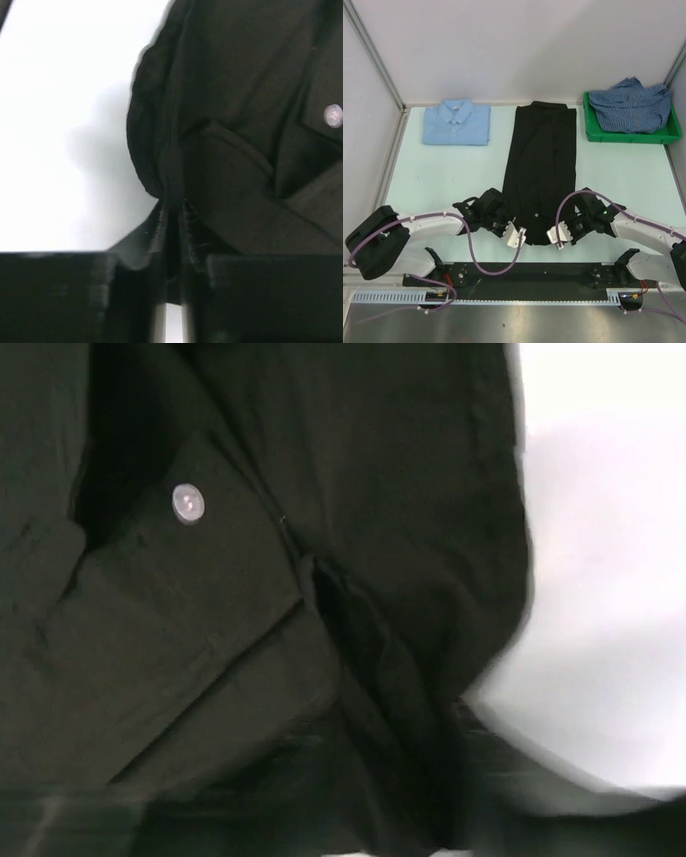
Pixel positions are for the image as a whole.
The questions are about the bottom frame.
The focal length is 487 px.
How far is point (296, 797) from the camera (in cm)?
8.6
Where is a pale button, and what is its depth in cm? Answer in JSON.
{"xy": [187, 504], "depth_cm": 16.6}
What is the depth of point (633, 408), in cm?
11.1
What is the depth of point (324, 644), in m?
0.156
